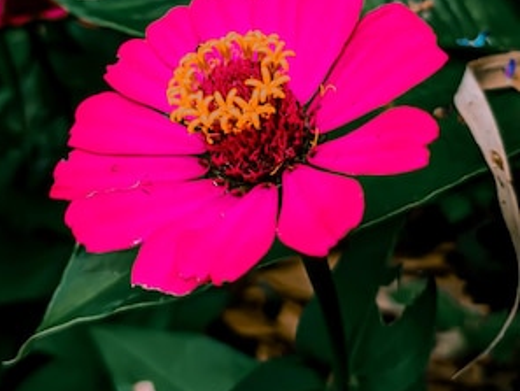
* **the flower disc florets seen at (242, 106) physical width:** 0.02 m
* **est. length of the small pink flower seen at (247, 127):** 0.07 m
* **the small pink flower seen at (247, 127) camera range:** 0.26 m
